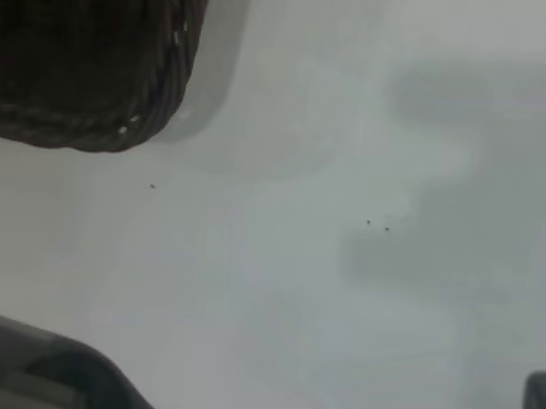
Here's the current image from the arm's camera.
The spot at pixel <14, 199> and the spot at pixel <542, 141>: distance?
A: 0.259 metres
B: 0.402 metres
A

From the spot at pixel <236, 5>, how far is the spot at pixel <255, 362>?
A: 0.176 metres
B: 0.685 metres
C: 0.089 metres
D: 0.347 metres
A

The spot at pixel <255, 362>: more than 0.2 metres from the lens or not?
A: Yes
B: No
A

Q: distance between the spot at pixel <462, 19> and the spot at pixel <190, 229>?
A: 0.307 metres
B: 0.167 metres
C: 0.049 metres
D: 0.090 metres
B

